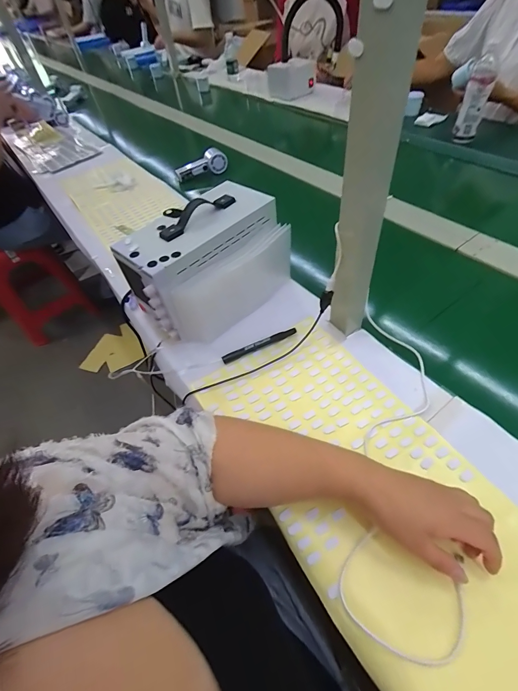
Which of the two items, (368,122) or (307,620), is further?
(307,620)

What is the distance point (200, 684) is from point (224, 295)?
1.496 feet

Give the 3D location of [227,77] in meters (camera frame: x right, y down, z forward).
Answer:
(-0.189, -1.579, 1.959)

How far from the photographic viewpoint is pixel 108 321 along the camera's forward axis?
5.797 feet

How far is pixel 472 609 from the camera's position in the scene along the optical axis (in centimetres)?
32.5

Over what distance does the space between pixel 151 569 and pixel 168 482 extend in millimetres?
87

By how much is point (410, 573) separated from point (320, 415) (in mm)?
197

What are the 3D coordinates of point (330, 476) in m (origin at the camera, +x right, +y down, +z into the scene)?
(0.075, 0.138, 0.350)

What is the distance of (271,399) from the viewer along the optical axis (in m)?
0.49

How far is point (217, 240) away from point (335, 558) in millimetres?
457

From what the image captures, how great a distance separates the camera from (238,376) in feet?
1.71

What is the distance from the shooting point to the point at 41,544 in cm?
19.5

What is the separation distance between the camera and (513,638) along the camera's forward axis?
0.31m

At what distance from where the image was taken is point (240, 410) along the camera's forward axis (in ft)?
1.58

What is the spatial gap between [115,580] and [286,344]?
1.315 ft

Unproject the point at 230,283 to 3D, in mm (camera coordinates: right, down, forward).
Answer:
(-47, -101, 538)

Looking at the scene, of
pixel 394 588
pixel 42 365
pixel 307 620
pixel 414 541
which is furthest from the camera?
pixel 42 365

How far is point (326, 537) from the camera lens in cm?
37.0

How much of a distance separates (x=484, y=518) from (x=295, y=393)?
10.13 inches

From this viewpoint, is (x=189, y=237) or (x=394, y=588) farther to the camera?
(x=189, y=237)

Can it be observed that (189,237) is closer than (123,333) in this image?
Yes

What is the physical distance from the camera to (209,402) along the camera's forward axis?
1.636 feet

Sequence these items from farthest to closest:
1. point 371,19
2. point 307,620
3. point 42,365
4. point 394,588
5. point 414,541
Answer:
point 42,365 → point 307,620 → point 394,588 → point 414,541 → point 371,19
